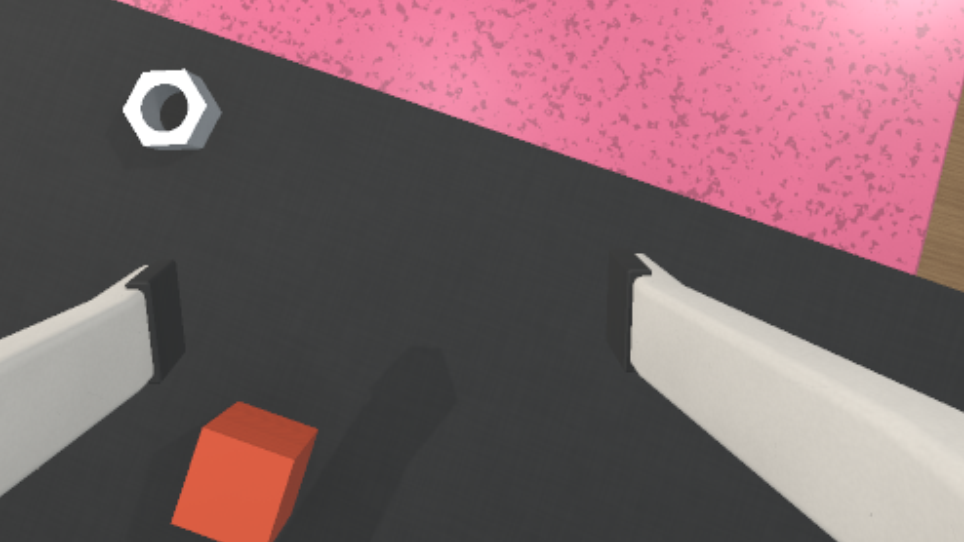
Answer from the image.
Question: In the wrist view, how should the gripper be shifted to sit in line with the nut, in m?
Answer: Aiming the tool tip at the nut without moving forward requires 0.09 meters left and 0.04 meters up.

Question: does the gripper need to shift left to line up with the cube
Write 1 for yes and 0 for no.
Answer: 1

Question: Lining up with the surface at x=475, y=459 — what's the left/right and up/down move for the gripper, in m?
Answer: In its own frame, the gripper should go toward the surface at x=475, y=459 by 0.02 meters right and 0.07 meters down.

